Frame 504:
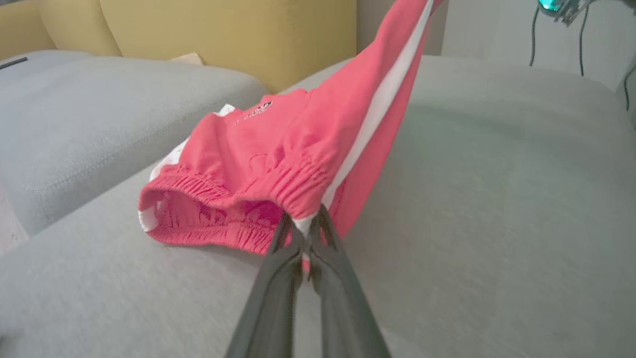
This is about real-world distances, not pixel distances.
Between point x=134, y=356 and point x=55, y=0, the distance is 88 inches.
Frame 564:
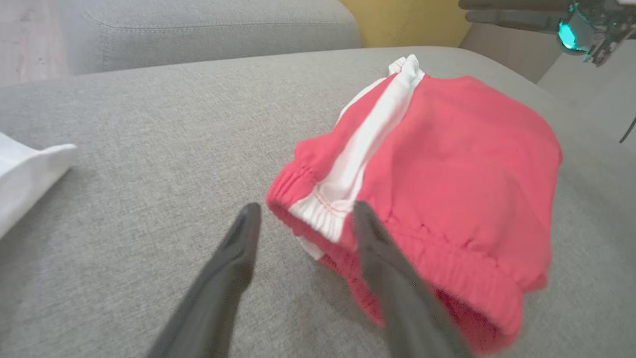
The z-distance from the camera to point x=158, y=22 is 15 inches.
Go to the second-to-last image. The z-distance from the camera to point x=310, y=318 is 6 inches.
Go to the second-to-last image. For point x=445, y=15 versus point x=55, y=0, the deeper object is point x=55, y=0.
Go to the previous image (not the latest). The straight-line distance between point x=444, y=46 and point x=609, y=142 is 33 inches.
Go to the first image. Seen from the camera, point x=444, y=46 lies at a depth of 39 inches.
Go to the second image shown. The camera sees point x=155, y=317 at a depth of 4 inches.
